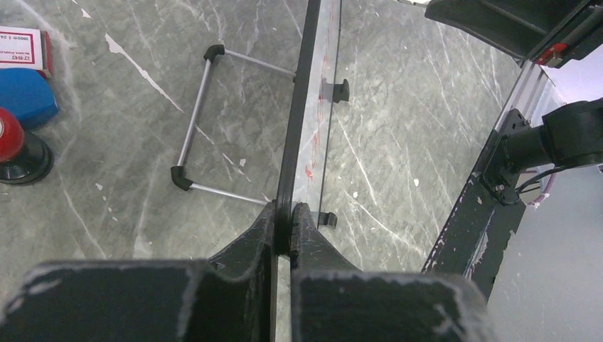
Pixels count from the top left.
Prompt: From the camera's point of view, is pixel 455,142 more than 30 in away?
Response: no

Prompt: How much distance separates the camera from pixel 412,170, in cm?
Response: Estimated at 42.3 cm.

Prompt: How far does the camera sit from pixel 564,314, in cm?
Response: 49.9 cm or so.

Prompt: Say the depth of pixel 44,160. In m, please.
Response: It's roughly 0.235 m from the lens.

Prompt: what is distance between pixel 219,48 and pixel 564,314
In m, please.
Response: approx 0.661 m

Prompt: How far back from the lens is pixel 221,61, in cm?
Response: Estimated at 33.4 cm.

